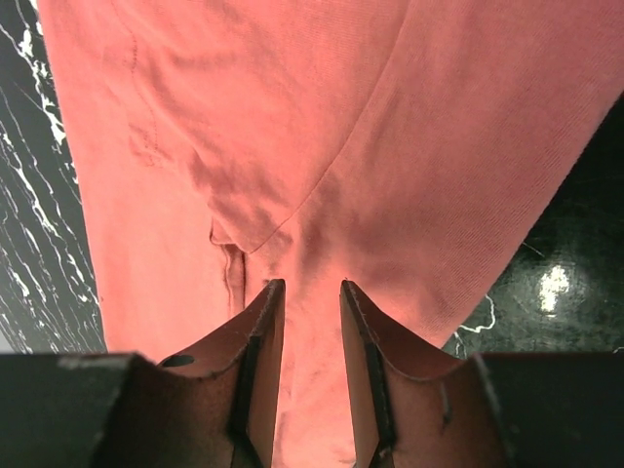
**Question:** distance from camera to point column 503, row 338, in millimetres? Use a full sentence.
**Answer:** Point column 503, row 338 is at a depth of 146 mm.

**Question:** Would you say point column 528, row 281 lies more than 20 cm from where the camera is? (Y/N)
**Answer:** N

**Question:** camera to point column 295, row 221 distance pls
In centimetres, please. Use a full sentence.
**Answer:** The estimated depth of point column 295, row 221 from the camera is 15.4 cm.

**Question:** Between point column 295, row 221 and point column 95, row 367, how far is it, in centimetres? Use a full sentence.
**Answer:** The estimated distance from point column 295, row 221 to point column 95, row 367 is 12.2 cm.

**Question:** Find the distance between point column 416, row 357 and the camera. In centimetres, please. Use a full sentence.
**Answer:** The camera is separated from point column 416, row 357 by 7.6 cm.

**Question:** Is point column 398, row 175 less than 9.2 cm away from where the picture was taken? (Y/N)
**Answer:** N

